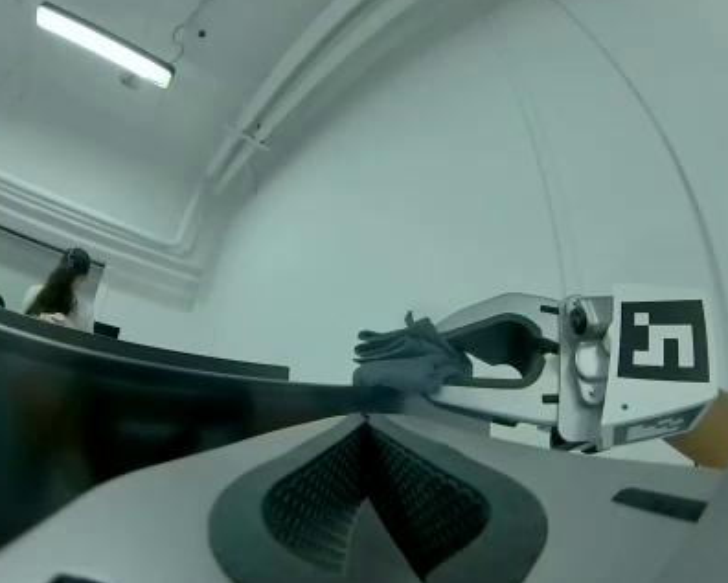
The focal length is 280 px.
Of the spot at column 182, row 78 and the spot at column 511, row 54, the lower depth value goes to the spot at column 511, row 54.
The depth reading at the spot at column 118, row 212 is 2.09m.
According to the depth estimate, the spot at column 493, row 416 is 0.16m from the camera.
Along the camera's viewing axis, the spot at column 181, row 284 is 2.74m out.
